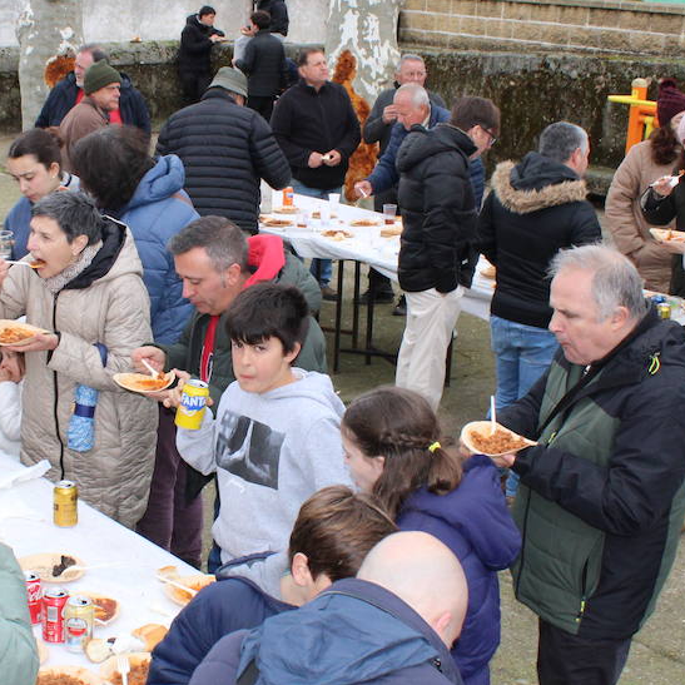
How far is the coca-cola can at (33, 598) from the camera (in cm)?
342.5
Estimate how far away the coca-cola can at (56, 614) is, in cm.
331.2
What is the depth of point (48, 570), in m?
3.58
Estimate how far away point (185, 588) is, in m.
3.59
